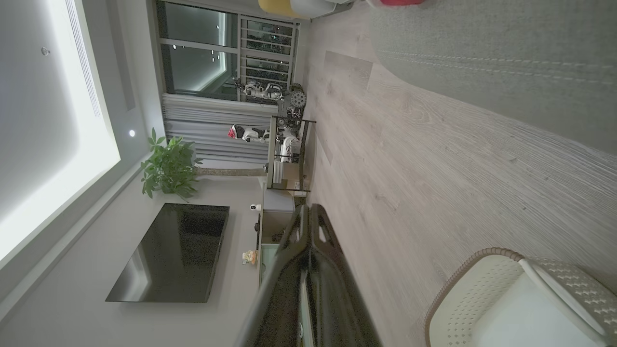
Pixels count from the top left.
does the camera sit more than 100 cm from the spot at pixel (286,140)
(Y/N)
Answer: Y
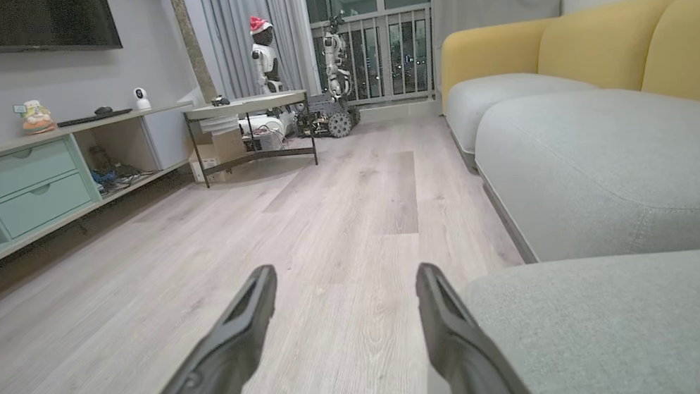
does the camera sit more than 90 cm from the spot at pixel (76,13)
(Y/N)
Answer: Y
